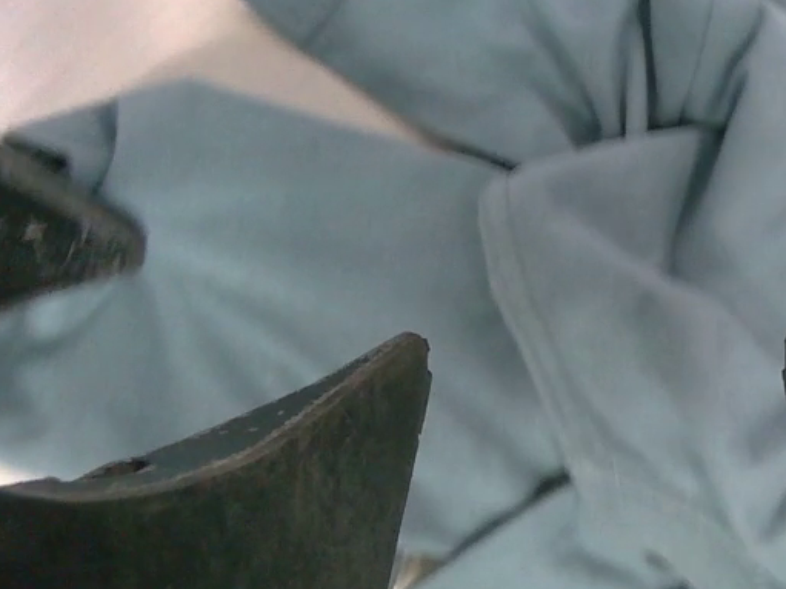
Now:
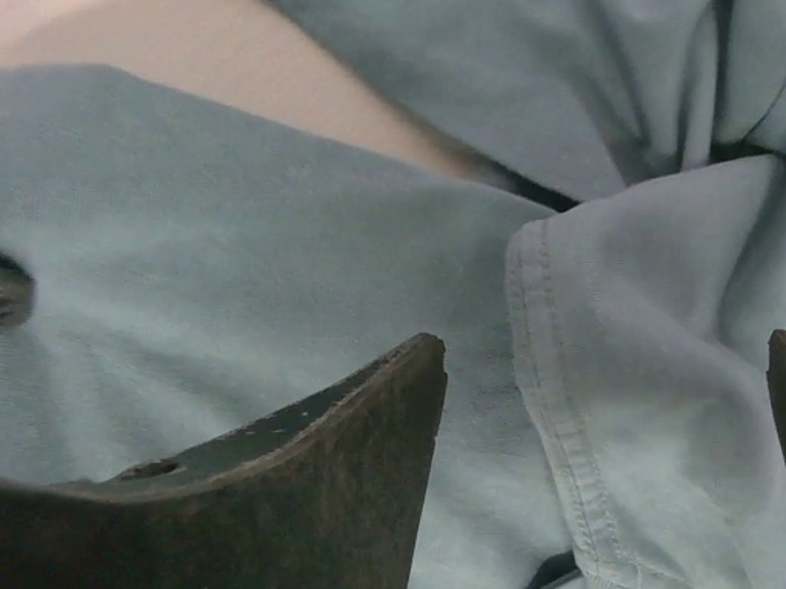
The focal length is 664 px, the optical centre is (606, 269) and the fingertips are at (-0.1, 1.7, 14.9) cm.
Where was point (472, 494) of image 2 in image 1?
[475, 407]
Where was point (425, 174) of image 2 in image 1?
[420, 153]
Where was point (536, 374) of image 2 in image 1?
[517, 308]
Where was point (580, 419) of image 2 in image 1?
[557, 346]
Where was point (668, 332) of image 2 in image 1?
[623, 268]
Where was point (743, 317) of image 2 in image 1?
[688, 253]
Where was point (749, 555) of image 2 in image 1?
[706, 447]
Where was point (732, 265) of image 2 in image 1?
[677, 214]
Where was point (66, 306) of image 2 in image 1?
[168, 254]
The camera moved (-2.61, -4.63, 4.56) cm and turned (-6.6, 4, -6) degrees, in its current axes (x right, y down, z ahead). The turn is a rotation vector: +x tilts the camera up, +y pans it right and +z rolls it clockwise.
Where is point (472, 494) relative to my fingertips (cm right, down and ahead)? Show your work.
Match in image 1: (475, 407)
Lens distortion: small
Without the rotation = (475, 407) rotated by (6.6, -4, 6) degrees = (419, 314)
Disparity in y = 314 - 494 = -180 px
Pixels from centre = 314 - 269 = 45 px
Depth = (focal length * move down - pixels from centre * move ahead) / disparity = (664 * (-4.63) - 45 * 4.56) / (-180) = (-3074.32 - 205.2) / (-180) = -3279.52 / (-180) = 18.2 cm
Right of the camera = (x - centre x) * depth / focal length = (472 - 606) * 18.2 / 664 = -3.7 cm
Down from the camera = (y - centre y) * depth / focal length = (494 - 269) * 18.2 / 664 = 6.2 cm
Offset = (right, down, depth) - fingertips = (-3.7, 6.2, 18.2) - (-0.1, 1.7, 14.9) = (-3.6, 4.5, 3.3) cm
Between the fingers? no
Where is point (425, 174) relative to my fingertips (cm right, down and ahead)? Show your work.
Match in image 1: (420, 153)
Lens distortion: small
Without the rotation = (420, 153) rotated by (6.6, -4, 6) degrees = (381, 46)
Disparity in y = 46 - 174 = -128 px
Pixels from centre = 46 - 269 = -223 px
Depth = (focal length * move down - pixels from centre * move ahead) / disparity = (664 * (-4.63) - (-223) * 4.56) / (-128) = (-3074.32 - (-1016.88)) / (-128) = -2057.44 / (-128) = 16.1 cm
Right of the camera = (x - centre x) * depth / focal length = (425 - 606) * 16.1 / 664 = -4.4 cm
Down from the camera = (y - centre y) * depth / focal length = (174 - 269) * 16.1 / 664 = -2.3 cm
Offset = (right, down, depth) - fingertips = (-4.4, -2.3, 16.1) - (-0.1, 1.7, 14.9) = (-4.3, -4.0, 1.2) cm
Between the fingers? no
